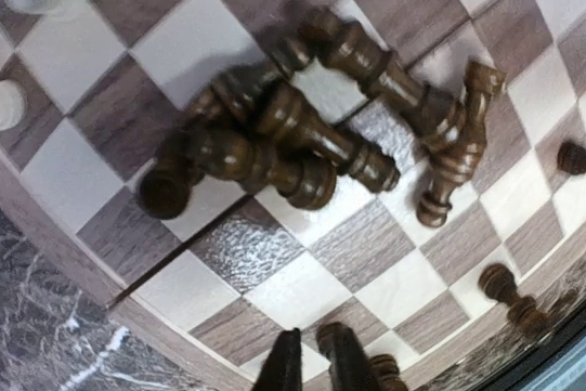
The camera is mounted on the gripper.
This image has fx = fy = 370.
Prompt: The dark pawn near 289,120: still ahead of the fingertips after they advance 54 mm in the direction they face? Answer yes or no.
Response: No.

